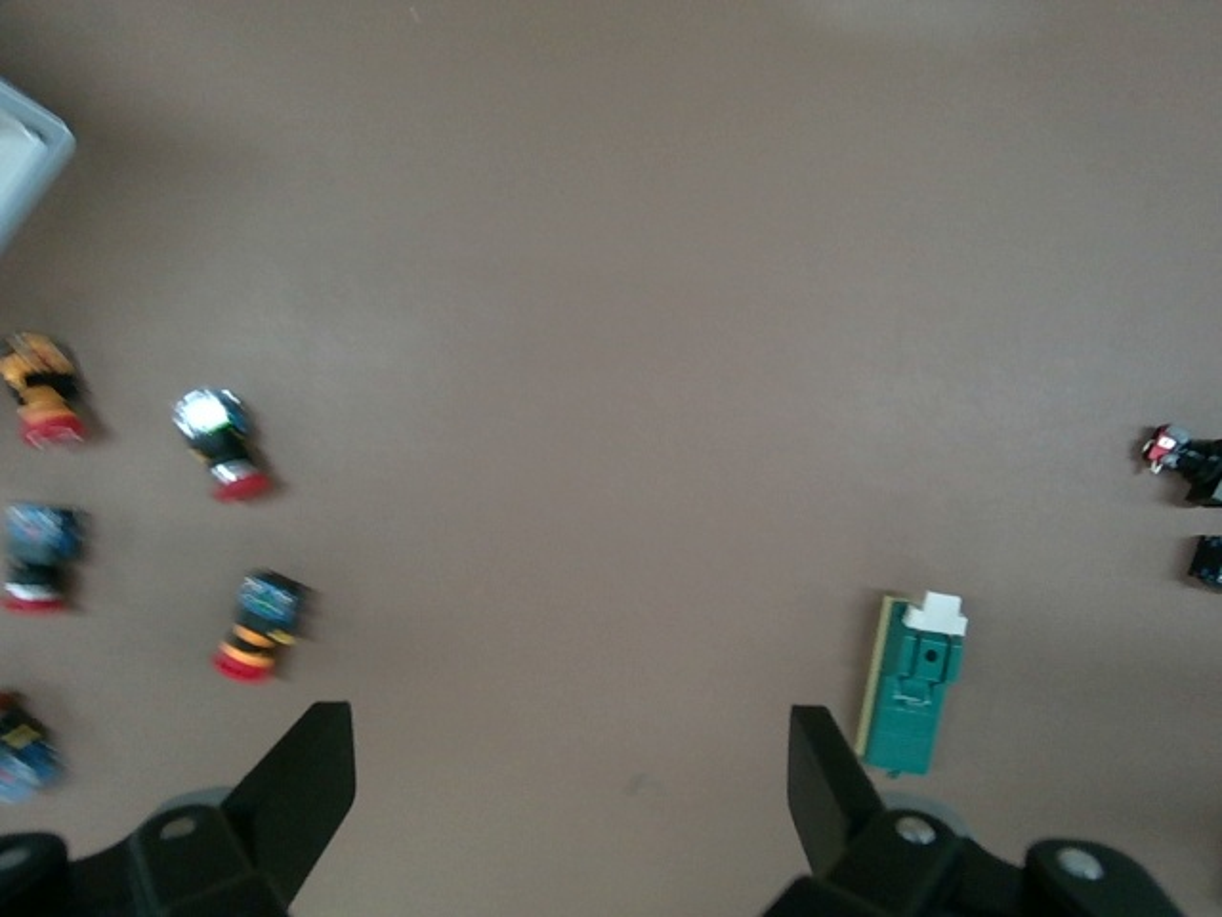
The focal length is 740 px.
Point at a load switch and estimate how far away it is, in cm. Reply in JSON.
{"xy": [913, 681], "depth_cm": 50.9}
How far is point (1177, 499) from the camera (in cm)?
54.4
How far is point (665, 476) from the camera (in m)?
0.552
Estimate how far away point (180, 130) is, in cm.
55.6
